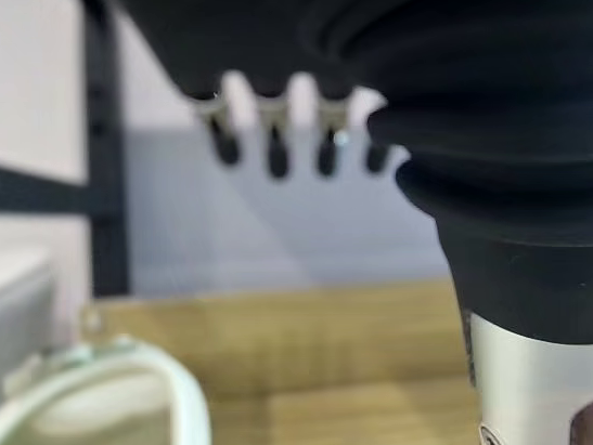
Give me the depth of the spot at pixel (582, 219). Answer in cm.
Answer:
5.8 centimeters
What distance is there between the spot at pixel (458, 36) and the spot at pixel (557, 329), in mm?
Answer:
69 millimeters
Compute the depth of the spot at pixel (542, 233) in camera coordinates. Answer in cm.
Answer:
6.1 centimeters
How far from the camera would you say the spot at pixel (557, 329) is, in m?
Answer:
0.076 meters
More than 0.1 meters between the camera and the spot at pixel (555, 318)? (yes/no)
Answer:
No
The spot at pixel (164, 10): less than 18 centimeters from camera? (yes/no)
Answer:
Yes
